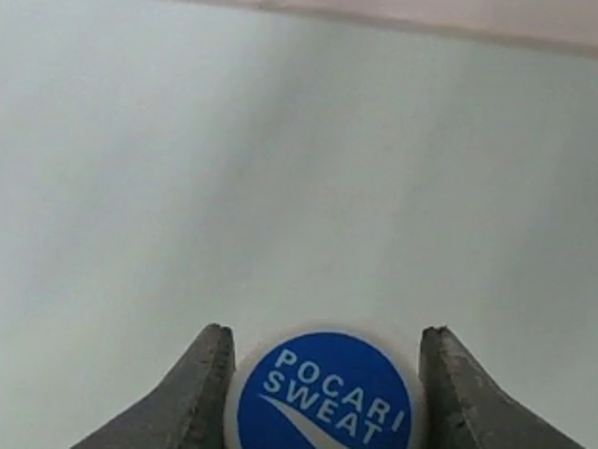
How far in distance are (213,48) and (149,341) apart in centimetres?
30.0

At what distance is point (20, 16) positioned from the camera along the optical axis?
2.754ft

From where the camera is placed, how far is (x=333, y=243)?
1.902 feet

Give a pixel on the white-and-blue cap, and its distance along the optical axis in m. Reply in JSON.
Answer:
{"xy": [321, 421], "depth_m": 0.114}

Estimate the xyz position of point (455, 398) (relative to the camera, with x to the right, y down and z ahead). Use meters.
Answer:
(0.020, 0.023, 0.106)

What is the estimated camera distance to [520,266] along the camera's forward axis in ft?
1.756

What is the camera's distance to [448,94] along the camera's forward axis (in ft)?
2.125

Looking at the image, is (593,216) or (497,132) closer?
(593,216)

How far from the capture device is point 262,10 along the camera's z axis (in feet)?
2.509

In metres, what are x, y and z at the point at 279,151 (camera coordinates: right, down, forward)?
(-0.014, -0.056, 0.647)

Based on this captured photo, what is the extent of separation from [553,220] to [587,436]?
0.157 meters

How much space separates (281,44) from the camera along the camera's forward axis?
72.8 centimetres

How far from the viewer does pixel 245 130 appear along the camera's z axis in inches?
26.35

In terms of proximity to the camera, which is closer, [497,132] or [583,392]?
[583,392]

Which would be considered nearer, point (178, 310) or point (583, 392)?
point (583, 392)

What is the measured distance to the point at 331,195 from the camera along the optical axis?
60.7 cm

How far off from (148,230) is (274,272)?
111mm

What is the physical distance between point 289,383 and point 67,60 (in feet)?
2.349
